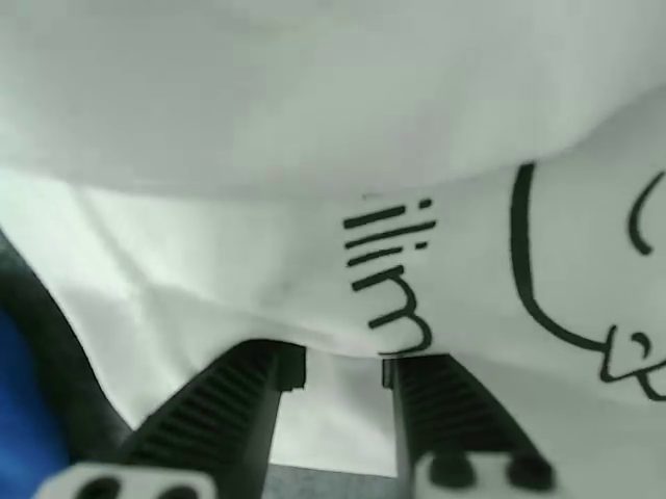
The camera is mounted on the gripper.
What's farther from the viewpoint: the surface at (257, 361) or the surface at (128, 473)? the surface at (257, 361)
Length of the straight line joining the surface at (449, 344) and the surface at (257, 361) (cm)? 6 centimeters
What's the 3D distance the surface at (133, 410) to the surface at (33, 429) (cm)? 7 centimeters
